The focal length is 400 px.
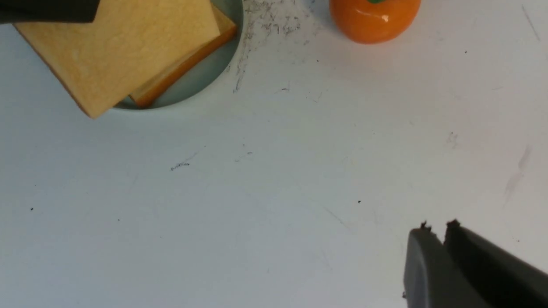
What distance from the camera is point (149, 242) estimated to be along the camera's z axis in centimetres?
34.6

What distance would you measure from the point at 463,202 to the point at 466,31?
0.573 ft

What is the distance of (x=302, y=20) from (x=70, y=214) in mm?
283

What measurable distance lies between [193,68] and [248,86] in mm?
54

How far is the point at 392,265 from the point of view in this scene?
13.44 inches

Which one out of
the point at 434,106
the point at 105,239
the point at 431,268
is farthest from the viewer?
the point at 434,106

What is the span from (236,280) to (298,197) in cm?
8.9

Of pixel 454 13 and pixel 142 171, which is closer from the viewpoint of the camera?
pixel 142 171

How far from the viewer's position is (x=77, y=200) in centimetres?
35.5

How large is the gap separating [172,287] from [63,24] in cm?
21.5

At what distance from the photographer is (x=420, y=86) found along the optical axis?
0.387 metres

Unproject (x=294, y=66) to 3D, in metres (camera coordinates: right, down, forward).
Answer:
(0.020, -0.086, 0.392)

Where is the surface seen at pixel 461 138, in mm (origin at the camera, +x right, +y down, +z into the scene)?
(176, -14, 373)

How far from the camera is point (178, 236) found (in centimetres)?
34.7

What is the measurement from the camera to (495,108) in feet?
1.250

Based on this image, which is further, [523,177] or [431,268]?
[523,177]

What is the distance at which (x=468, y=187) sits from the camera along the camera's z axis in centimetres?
36.0

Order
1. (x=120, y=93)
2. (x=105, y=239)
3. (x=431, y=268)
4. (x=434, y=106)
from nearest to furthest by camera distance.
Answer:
(x=431, y=268) < (x=120, y=93) < (x=105, y=239) < (x=434, y=106)

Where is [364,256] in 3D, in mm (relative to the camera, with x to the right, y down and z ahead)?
(78, 89, 343)

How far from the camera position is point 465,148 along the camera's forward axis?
1.215 feet

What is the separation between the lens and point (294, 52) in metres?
0.396

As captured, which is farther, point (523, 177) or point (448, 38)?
point (448, 38)

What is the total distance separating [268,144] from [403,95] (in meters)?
0.139
